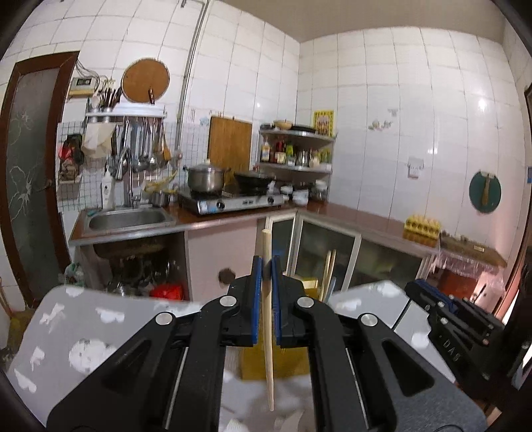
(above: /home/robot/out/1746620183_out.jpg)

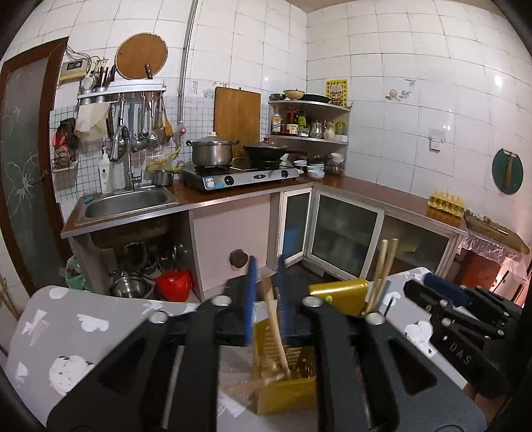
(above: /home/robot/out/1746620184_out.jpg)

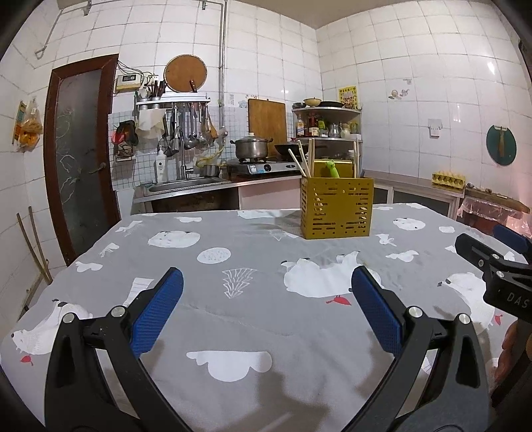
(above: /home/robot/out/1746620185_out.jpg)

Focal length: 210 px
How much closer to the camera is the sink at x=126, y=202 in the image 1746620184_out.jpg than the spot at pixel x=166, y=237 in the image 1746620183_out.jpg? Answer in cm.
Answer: 16.2
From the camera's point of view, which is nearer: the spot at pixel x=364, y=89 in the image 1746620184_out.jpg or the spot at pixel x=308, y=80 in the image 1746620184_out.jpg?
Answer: spot at pixel x=364, y=89 in the image 1746620184_out.jpg
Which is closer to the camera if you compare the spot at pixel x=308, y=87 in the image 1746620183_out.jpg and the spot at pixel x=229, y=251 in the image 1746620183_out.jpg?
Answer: spot at pixel x=229, y=251 in the image 1746620183_out.jpg
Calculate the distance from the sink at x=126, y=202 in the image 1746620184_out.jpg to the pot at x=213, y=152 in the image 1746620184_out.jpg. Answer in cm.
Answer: 54.4
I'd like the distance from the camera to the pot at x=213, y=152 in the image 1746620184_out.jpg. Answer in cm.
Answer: 108.6
